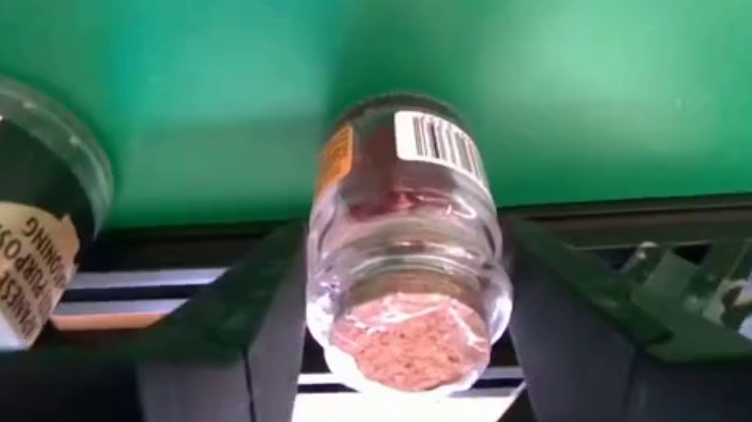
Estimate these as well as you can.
The spice jar at pixel x=406, y=280 has a width of 3.4 centimeters.
The real-world length of the spice jar at pixel x=406, y=280 comes to approximately 5.9 centimeters.
